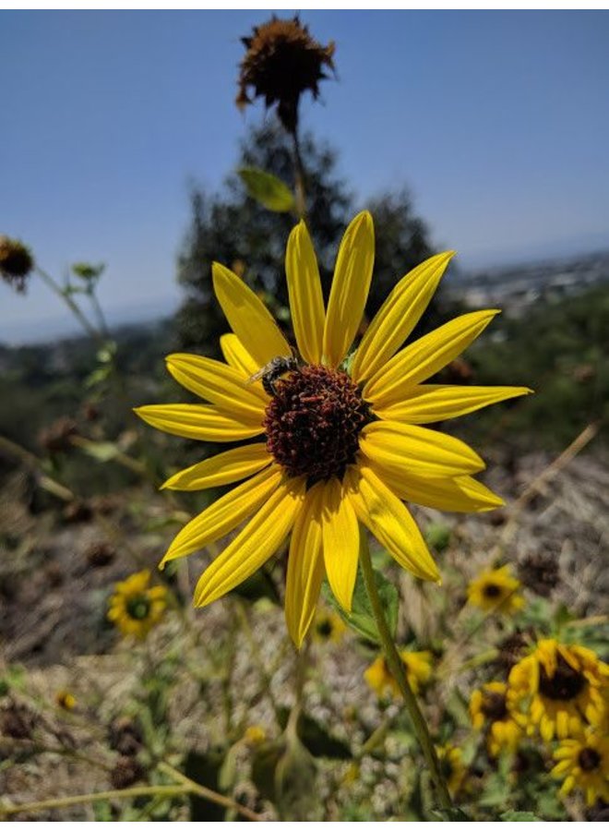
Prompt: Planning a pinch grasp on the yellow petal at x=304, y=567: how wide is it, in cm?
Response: 0.8 cm

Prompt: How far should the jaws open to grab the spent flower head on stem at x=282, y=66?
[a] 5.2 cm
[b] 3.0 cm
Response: b

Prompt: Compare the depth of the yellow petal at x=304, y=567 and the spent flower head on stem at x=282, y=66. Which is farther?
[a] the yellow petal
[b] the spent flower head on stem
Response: b

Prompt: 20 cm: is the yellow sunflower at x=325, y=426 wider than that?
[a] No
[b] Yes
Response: a

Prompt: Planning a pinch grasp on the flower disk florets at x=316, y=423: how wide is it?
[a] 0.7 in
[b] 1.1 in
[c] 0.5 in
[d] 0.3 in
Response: b

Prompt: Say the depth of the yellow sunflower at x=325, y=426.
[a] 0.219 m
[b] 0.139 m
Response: a

